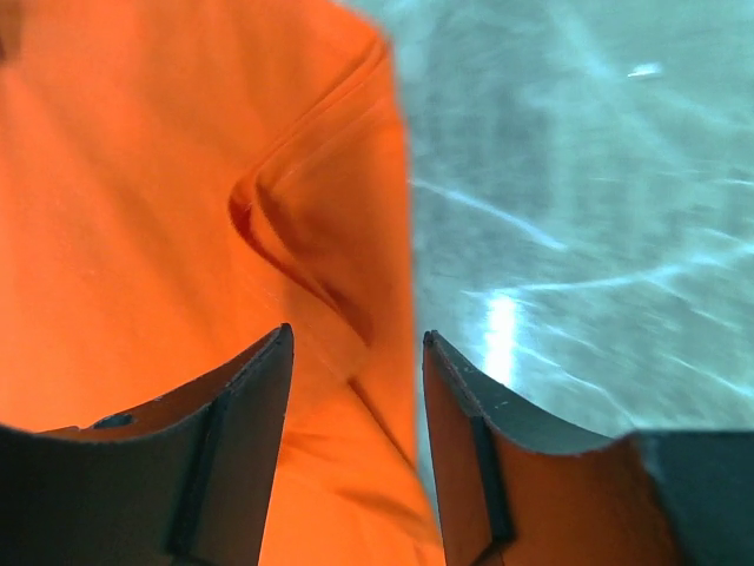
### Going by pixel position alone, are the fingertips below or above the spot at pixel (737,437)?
above

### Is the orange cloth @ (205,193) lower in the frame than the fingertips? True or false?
false

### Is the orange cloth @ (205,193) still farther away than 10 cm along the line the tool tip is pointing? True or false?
false

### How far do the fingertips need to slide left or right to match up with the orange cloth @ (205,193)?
left: 7.1 cm

